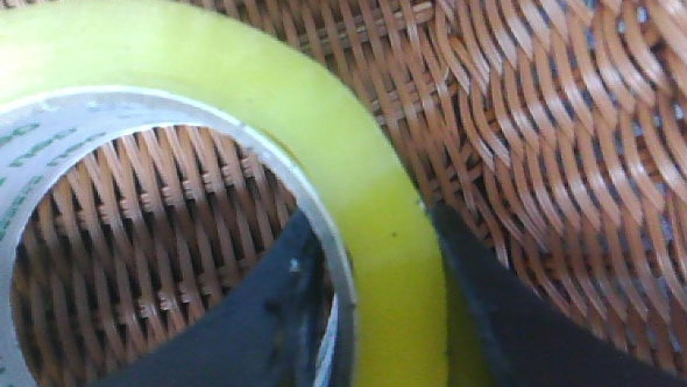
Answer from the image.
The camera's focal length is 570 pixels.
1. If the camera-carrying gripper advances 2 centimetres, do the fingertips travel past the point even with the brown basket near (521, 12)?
Nope.
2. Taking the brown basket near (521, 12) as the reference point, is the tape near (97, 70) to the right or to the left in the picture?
left
